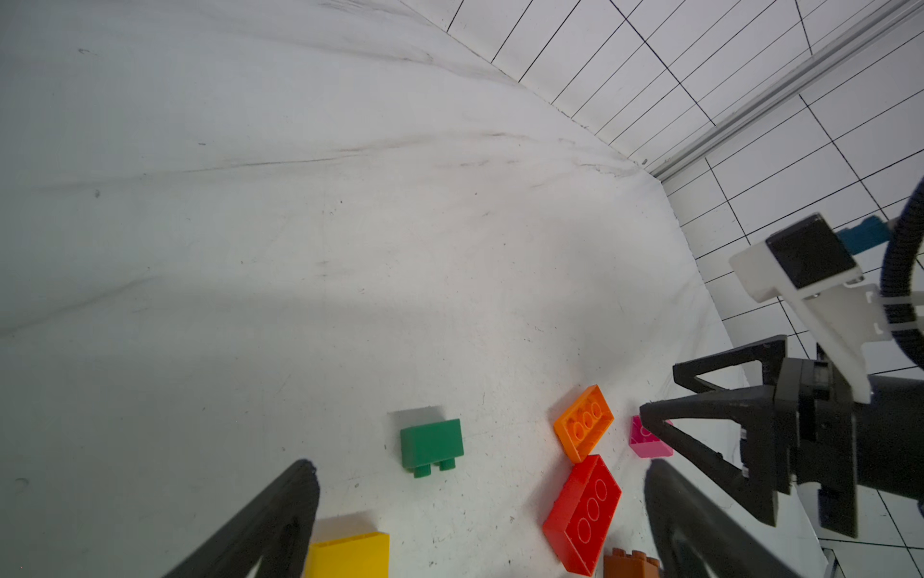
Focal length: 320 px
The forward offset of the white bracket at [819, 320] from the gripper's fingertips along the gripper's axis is 3.4 inches.
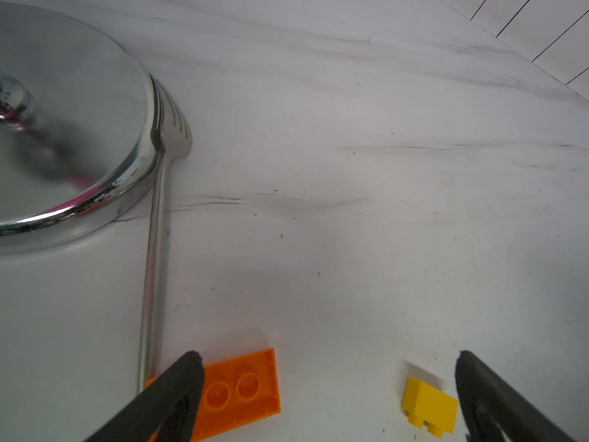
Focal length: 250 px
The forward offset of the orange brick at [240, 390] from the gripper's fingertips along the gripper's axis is 0.8 inches.
